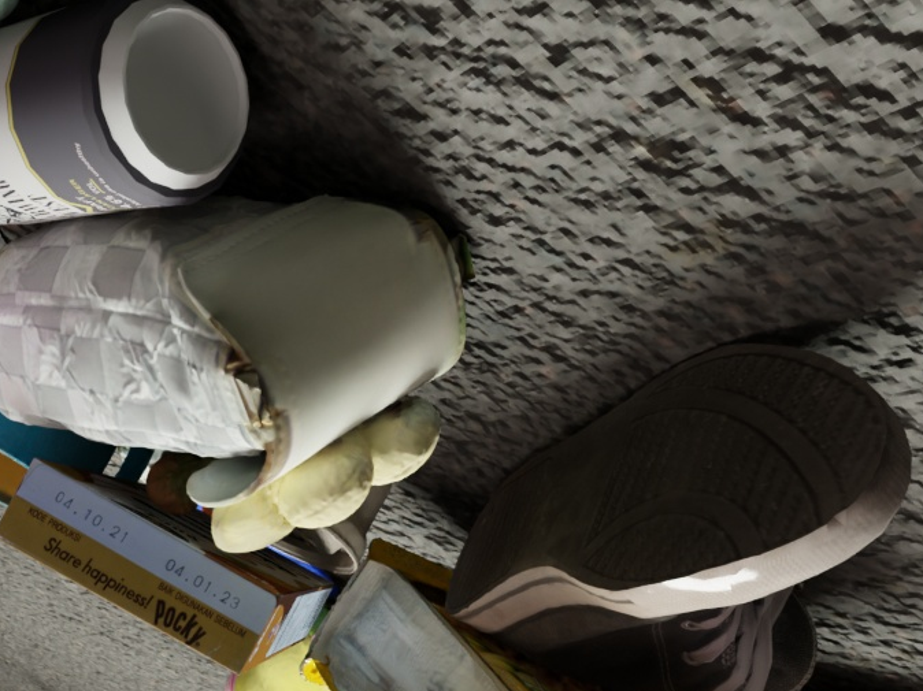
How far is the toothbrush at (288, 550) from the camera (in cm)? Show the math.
Edge pixels: (224, 554), (338, 594)
Physical span parallel to the image plane ≈ 6.7 cm
Apparent span = √((338 − 224)² + (594 − 554)²) = 121 px
Focal length ≈ 1260 px
Depth = focal length × physical span ÷ apparent span = 1260 × 6.7 ÷ 121 = 69.8 cm
